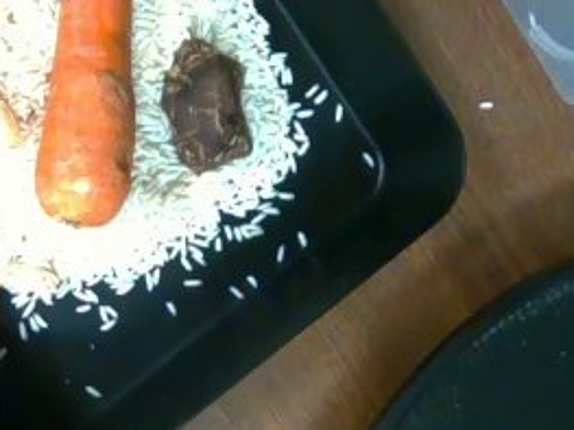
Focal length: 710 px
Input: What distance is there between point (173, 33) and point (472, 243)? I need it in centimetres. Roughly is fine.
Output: 15
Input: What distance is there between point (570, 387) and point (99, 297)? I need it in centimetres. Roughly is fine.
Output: 20
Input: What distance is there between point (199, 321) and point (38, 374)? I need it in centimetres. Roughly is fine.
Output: 6
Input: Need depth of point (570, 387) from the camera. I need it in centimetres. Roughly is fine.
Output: 32
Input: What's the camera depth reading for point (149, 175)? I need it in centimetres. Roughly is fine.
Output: 26
